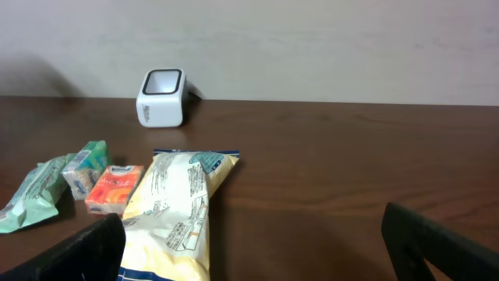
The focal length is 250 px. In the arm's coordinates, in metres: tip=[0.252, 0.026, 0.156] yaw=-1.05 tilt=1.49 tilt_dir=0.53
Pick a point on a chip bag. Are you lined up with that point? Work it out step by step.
Chip bag: at (165, 215)
Going straight down, the gripper lands: below the picture
Offset right in the picture ≈ -0.090 m
Offset up in the picture ≈ 0.125 m
Picture right, in the arm's axes = (cos(yaw), sin(yaw)) = (cos(-1.05), sin(-1.05)) = (0.498, -0.867)
Picture up, in the arm's axes = (-sin(yaw), cos(yaw)) = (0.867, 0.498)
Move = offset right × picture right + offset up × picture up = -0.090 × (0.498, -0.867) + 0.125 × (0.867, 0.498) = (0.064, 0.140) m
New position = tip + move = (0.252, 0.026) + (0.064, 0.140) = (0.316, 0.166) m
Distance to move = √(0.064² + 0.140²) = 0.154 m
Lined up (within 0.02 m)? 0.154 ≥ 0.02, so no
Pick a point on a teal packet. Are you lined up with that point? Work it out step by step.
Teal packet: at (83, 170)
Going straight down, the gripper lands: below the picture
Offset right in the picture ≈ -0.215 m
Offset up in the picture ≈ 0.194 m
Picture right, in the arm's axes = (cos(yaw), sin(yaw)) = (cos(-1.05), sin(-1.05)) = (0.498, -0.867)
Picture up, in the arm's axes = (-sin(yaw), cos(yaw)) = (0.867, 0.498)
Move = offset right × picture right + offset up × picture up = -0.215 × (0.498, -0.867) + 0.194 × (0.867, 0.498) = (0.061, 0.283) m
New position = tip + move = (0.252, 0.026) + (0.061, 0.283) = (0.313, 0.309) m
Distance to move = √(0.061² + 0.283²) = 0.289 m
Lined up (within 0.02 m)? 0.289 ≥ 0.02, so no
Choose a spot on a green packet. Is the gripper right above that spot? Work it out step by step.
Green packet: at (30, 208)
Going straight down, the gripper lands: below the picture
Offset right in the picture ≈ -0.257 m
Offset up in the picture ≈ 0.146 m
Picture right, in the arm's axes = (cos(yaw), sin(yaw)) = (cos(-1.05), sin(-1.05)) = (0.498, -0.867)
Picture up, in the arm's axes = (-sin(yaw), cos(yaw)) = (0.867, 0.498)
Move = offset right × picture right + offset up × picture up = -0.257 × (0.498, -0.867) + 0.146 × (0.867, 0.498) = (-0.001, 0.296) m
New position = tip + move = (0.252, 0.026) + (-0.001, 0.296) = (0.251, 0.322) m
Distance to move = √((-0.001)² + 0.296²) = 0.296 m
Lined up (within 0.02 m)? 0.296 ≥ 0.02, so no
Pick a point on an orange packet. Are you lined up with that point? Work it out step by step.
Orange packet: at (106, 200)
Going straight down, the gripper lands: below the picture
Offset right in the picture ≈ -0.174 m
Offset up in the picture ≈ 0.160 m
Picture right, in the arm's axes = (cos(yaw), sin(yaw)) = (cos(-1.05), sin(-1.05)) = (0.498, -0.867)
Picture up, in the arm's axes = (-sin(yaw), cos(yaw)) = (0.867, 0.498)
Move = offset right × picture right + offset up × picture up = -0.174 × (0.498, -0.867) + 0.160 × (0.867, 0.498) = (0.052, 0.231) m
New position = tip + move = (0.252, 0.026) + (0.052, 0.231) = (0.304, 0.257) m
Distance to move = √(0.052² + 0.231²) = 0.237 m
Lined up (within 0.02 m)? 0.237 ≥ 0.02, so no
